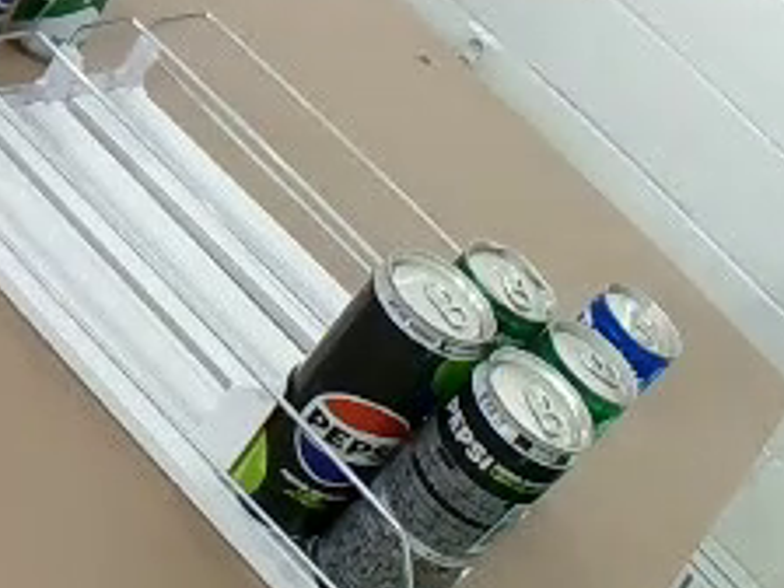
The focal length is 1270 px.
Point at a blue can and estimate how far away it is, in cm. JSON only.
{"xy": [624, 316], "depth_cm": 61.9}
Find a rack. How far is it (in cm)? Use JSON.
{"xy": [134, 201], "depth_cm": 69.4}
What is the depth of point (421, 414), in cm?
51.8
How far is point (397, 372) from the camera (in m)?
0.51
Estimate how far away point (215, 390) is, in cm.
62.2
